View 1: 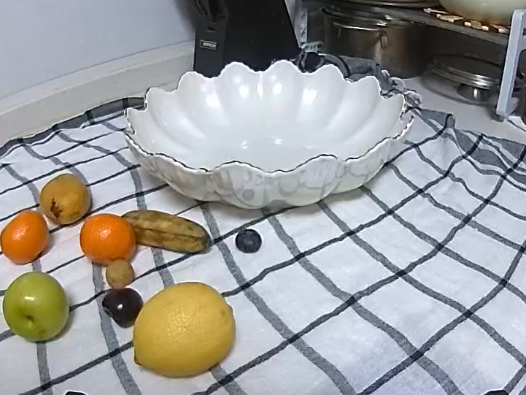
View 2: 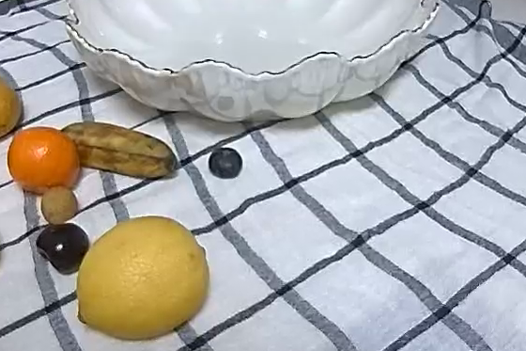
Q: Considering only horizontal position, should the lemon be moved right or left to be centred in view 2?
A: Right
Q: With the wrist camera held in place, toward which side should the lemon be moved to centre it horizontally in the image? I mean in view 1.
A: Right
